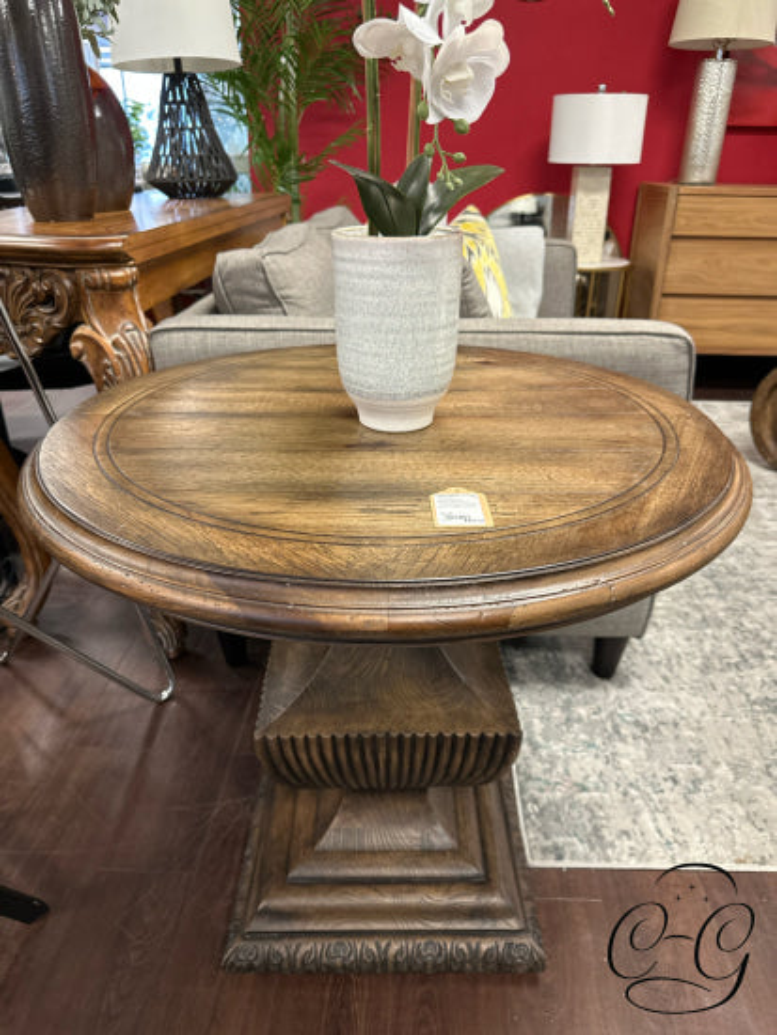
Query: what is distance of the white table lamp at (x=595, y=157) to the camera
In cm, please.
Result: 330.9
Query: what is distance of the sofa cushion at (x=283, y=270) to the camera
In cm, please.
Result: 183.9
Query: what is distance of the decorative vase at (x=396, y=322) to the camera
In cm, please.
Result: 120.5
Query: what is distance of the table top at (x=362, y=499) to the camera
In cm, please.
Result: 113.4
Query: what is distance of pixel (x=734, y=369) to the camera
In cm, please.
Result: 404.1
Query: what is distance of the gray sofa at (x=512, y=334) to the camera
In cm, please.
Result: 170.6
